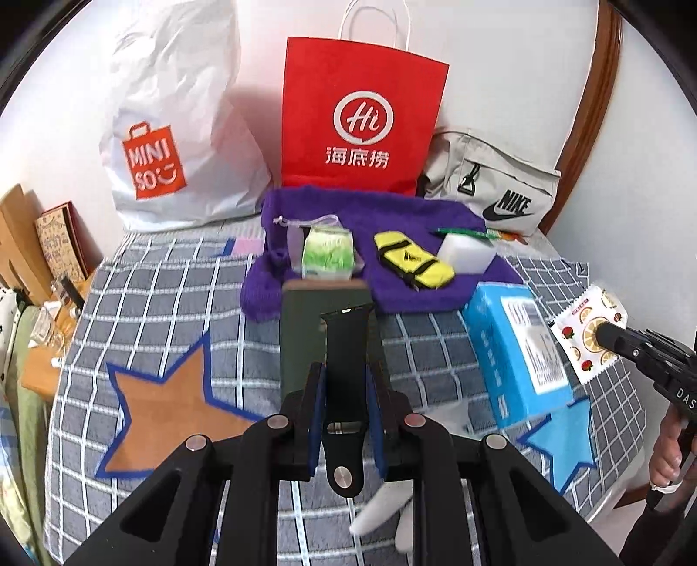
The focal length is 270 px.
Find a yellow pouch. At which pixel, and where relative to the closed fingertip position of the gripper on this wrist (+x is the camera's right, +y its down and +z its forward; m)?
(412, 261), offset (0.084, -0.086, 0.192)

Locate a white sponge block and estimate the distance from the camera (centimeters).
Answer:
(466,255), 33.1 centimeters

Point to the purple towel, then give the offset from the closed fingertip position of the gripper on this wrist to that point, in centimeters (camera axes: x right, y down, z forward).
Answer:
[392, 218], offset (7.8, -17.3, 28.5)

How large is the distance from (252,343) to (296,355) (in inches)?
3.18

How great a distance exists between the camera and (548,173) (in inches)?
15.72

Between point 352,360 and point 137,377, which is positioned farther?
point 137,377

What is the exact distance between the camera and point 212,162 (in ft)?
0.85

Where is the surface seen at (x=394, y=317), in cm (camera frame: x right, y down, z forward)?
(5.6, 1.6, 29.6)

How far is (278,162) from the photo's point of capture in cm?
38.9

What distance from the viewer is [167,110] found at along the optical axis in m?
0.18

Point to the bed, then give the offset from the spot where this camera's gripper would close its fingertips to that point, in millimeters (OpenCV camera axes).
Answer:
(166,305), offset (-204, -32, 127)

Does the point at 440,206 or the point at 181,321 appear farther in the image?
the point at 440,206

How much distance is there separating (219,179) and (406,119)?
0.27 meters

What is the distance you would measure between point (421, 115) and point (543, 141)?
1.452ft

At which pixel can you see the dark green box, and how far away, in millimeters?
(301, 331), 198 millimeters

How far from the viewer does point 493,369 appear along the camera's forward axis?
0.24m

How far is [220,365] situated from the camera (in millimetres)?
225

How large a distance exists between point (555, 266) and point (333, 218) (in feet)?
1.57

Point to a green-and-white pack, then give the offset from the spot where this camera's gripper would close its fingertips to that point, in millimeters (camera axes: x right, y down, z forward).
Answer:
(328, 255), offset (-18, -87, 160)

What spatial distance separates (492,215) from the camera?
1.427ft

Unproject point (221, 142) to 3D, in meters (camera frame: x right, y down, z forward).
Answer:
(-0.145, -0.189, 0.249)

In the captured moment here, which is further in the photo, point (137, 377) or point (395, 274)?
point (395, 274)

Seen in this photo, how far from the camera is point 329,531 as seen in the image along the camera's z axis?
0.15 metres
